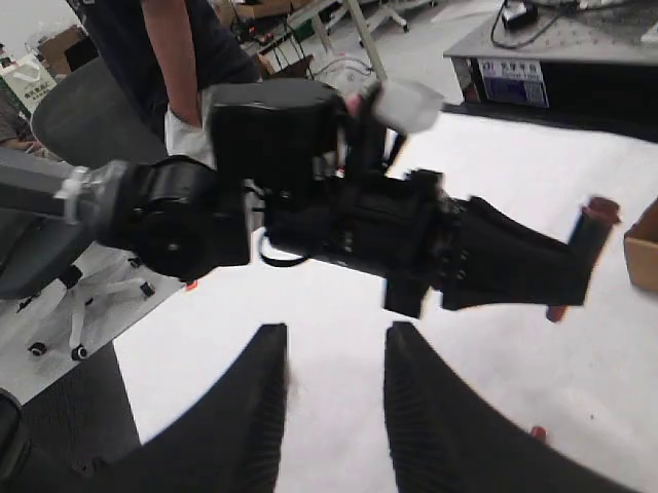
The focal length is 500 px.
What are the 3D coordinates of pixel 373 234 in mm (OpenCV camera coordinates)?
(21, 5, 268)

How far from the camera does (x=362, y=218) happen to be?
0.266m

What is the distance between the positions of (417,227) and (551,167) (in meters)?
0.358

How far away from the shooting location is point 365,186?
270 mm

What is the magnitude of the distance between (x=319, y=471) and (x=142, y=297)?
6.294ft

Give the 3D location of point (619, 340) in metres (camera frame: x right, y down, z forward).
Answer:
(0.208, 0.085, 0.372)

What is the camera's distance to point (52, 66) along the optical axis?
2.771 meters

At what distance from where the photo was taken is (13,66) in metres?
2.475

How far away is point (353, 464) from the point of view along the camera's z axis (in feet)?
1.291

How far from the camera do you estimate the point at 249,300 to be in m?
0.625

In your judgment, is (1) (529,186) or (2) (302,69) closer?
(1) (529,186)

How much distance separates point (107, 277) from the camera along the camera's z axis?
2.362 metres

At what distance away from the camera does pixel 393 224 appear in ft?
0.861

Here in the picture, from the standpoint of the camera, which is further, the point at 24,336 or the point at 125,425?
the point at 24,336

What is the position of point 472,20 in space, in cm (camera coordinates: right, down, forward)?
(72.2, -107.4, 266.7)

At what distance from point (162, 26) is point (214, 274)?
56.8 centimetres

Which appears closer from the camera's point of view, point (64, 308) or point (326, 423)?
point (326, 423)

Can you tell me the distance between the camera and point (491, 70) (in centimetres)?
73.1

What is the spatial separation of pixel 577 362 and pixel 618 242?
12.5 cm

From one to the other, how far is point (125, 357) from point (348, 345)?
1.082 feet

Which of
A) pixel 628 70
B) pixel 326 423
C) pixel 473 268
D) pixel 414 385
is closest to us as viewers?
pixel 414 385

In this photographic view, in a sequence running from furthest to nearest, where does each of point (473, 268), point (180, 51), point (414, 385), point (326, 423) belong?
point (180, 51) → point (326, 423) → point (473, 268) → point (414, 385)

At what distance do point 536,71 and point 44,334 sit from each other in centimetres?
232.9
